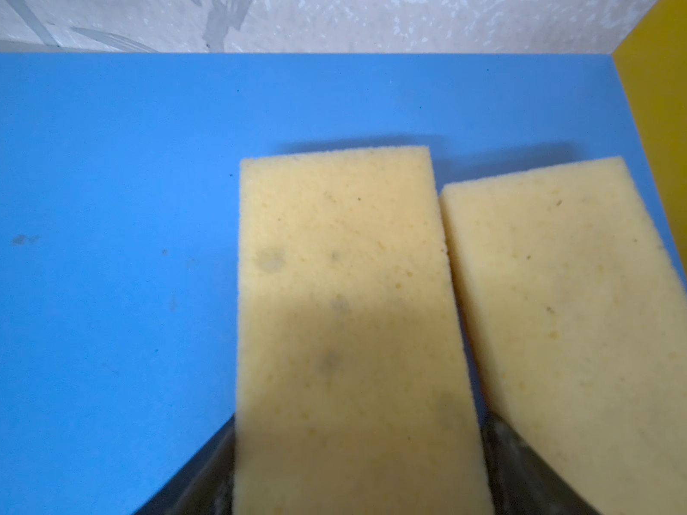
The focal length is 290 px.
Input: Gripper vs the pale yellow sponge at pixel (605, 380) in the camera picture: move up or move down to point straight at it?
Output: Up
Input: Is the gripper more to the left than the pale yellow sponge at pixel (605, 380) is?
Output: Yes
